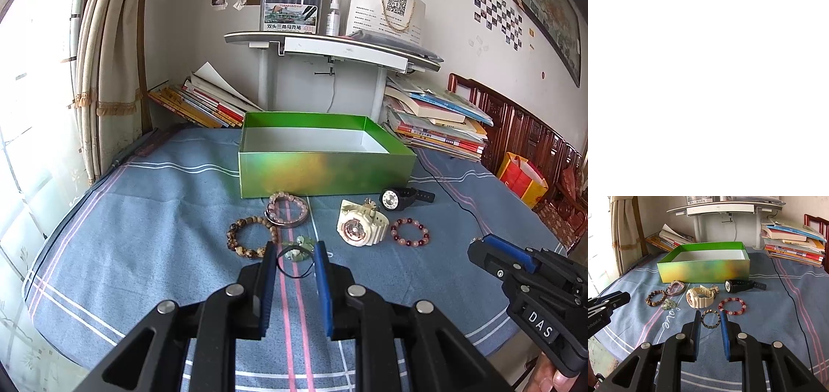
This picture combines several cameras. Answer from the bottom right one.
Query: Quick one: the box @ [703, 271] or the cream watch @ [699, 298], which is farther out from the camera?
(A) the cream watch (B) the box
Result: B
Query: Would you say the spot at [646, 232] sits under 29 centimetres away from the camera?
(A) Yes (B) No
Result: B
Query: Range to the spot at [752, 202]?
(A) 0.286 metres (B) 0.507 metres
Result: A
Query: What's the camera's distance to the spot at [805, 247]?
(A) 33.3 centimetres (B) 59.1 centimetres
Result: A
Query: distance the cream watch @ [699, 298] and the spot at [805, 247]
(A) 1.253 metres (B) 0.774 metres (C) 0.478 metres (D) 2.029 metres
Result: C
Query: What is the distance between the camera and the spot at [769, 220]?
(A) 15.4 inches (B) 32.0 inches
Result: A
